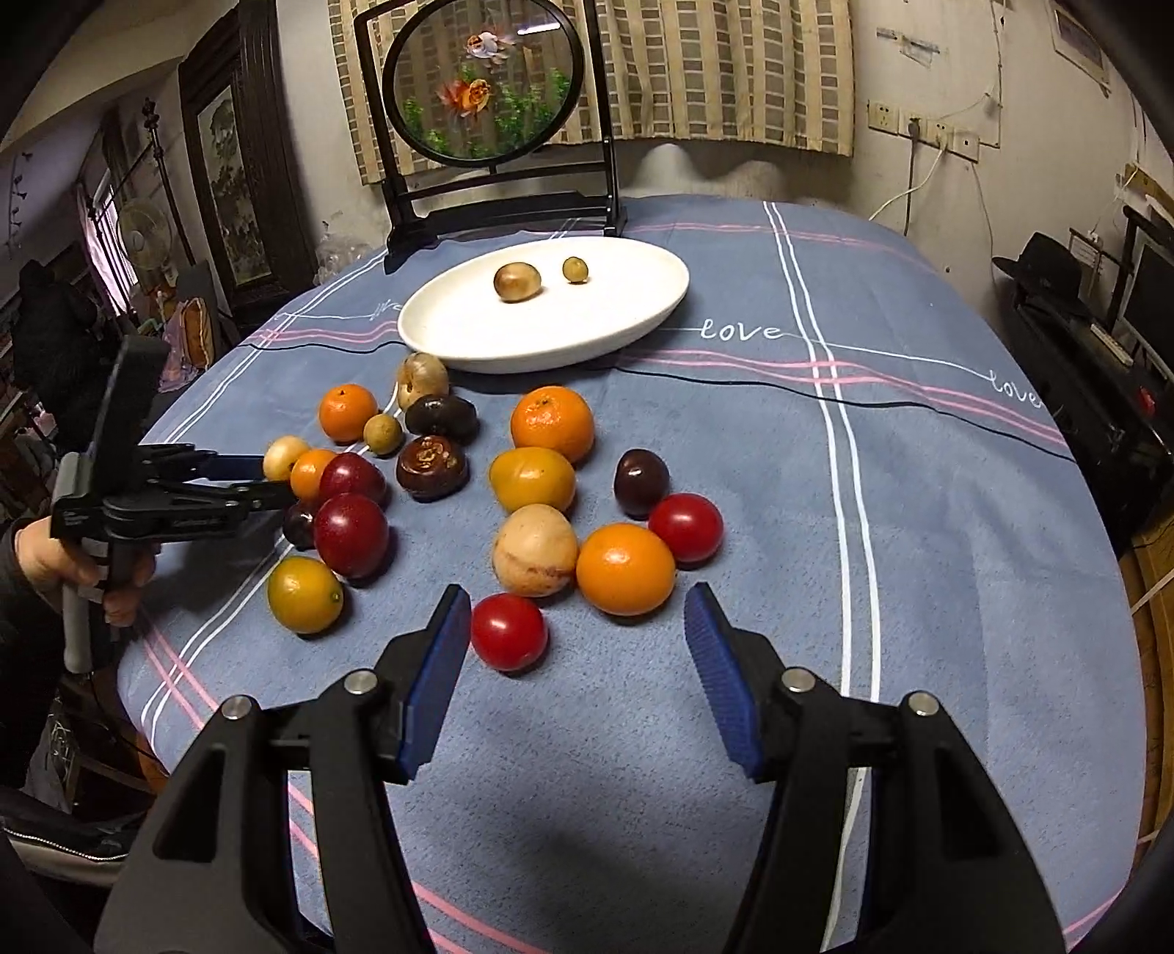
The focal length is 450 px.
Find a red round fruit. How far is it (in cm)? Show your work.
Location: (687, 521)
Opposite edges: (666, 498), (713, 554)
Size in the image = sqrt((713 - 666)^2 + (554 - 498)^2) = 73 px
Physical size: about 3.2 cm
Depth = focal length * physical size / size in the image = 450 * 3.2 / 73 = 19.7 cm
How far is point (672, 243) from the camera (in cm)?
48.3
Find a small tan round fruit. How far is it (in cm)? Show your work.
Location: (536, 548)
Opposite edges: (494, 543), (576, 557)
Size in the image = sqrt((576 - 494)^2 + (557 - 543)^2) = 83 px
Physical size: about 3.4 cm
Depth = focal length * physical size / size in the image = 450 * 3.4 / 83 = 18.4 cm
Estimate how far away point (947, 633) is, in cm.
14.4
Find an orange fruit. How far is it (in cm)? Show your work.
Location: (625, 571)
Opposite edges: (576, 569), (675, 569)
Size in the image = 675 - 576 = 99 px
Physical size: about 3.8 cm
Depth = focal length * physical size / size in the image = 450 * 3.8 / 99 = 17.3 cm
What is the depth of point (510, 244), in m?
0.566
